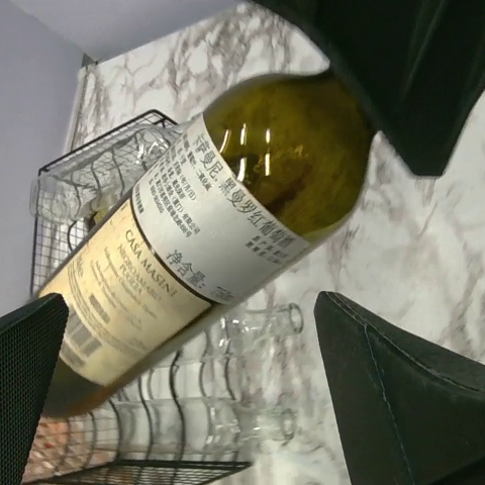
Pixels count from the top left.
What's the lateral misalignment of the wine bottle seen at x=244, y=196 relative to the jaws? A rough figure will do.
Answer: Best guess: 2 cm right.
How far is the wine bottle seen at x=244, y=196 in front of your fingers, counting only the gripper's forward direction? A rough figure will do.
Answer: The wine bottle seen at x=244, y=196: 3 cm.
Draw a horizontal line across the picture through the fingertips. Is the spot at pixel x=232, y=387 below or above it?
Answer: In the picture, the spot at pixel x=232, y=387 is below the fingertips.
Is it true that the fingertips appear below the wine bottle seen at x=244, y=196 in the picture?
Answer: Yes.
